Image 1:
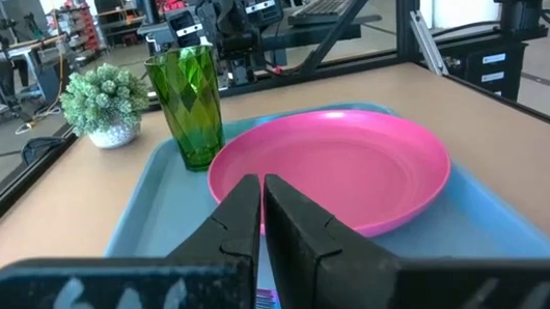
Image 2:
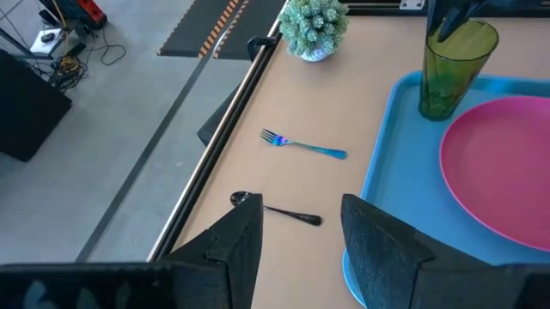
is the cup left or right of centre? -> right
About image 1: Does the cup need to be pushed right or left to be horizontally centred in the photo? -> right
